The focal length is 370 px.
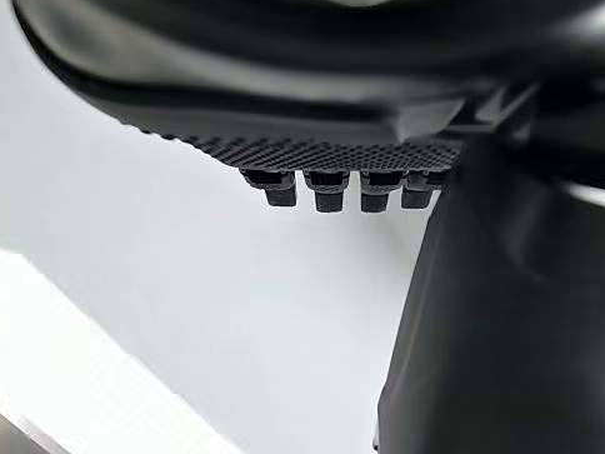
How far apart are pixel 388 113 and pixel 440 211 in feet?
0.066

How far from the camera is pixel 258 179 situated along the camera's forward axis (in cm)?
12.4

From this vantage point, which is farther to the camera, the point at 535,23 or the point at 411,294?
the point at 411,294

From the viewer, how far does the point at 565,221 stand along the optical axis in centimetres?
4.5

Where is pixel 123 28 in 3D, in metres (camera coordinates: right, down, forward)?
(-0.020, -0.022, 0.048)

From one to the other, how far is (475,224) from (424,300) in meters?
0.015

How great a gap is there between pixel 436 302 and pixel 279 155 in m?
0.046

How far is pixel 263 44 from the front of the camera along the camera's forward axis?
0.046 m

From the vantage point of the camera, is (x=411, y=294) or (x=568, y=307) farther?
(x=411, y=294)

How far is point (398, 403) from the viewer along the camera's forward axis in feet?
0.206

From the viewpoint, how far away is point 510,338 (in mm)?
49

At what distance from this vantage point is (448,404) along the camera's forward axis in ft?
0.177

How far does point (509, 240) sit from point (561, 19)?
0.026 meters

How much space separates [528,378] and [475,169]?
32mm

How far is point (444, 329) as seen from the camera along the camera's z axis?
56 mm

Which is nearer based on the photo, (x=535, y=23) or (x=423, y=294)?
(x=535, y=23)

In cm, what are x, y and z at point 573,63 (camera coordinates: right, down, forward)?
(3.1, -1.9, 4.3)

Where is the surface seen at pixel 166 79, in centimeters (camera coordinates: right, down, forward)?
(-1.7, -1.8, 5.3)

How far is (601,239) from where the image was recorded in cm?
4.3

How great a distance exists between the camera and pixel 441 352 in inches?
2.18
